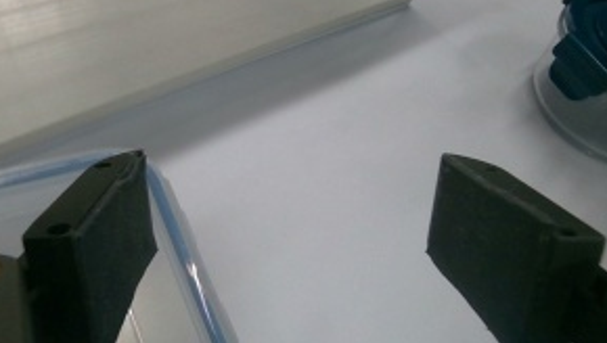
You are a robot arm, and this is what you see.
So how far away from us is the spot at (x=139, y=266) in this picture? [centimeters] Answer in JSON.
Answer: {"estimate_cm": 9}
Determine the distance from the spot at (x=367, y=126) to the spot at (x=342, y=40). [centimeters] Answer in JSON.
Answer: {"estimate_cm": 9}
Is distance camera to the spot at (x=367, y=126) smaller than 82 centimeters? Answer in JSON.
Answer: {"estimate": true}
